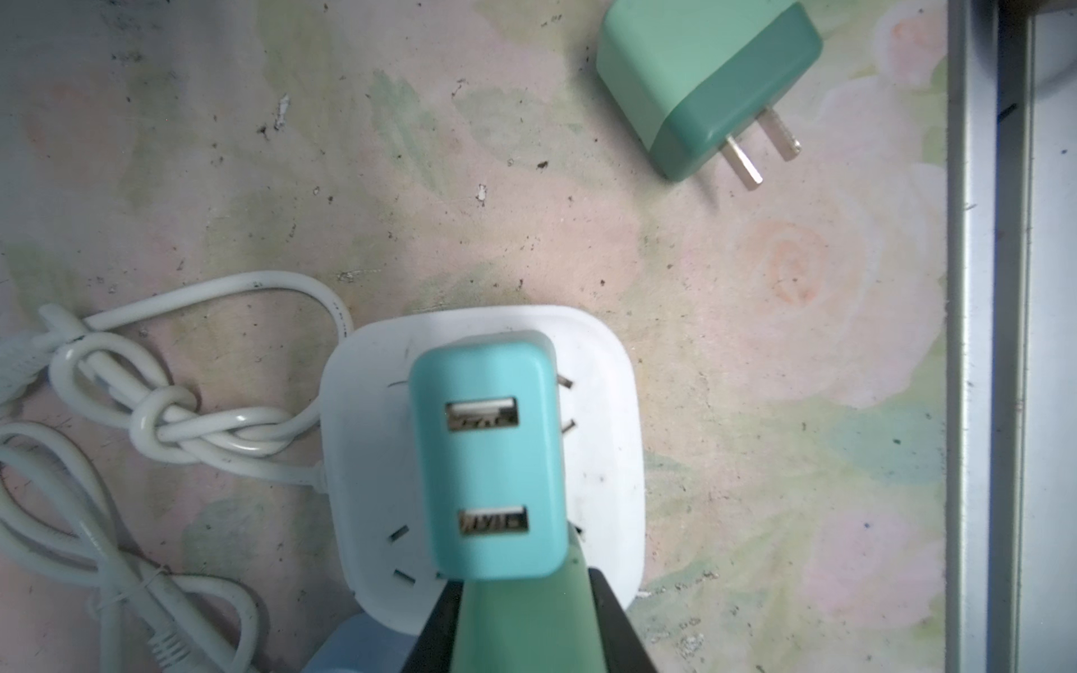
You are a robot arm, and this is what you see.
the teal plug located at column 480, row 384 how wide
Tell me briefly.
25 millimeters wide.
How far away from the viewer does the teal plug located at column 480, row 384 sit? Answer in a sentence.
The depth is 64 millimeters.
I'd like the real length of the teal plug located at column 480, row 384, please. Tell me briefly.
close to 40 millimeters
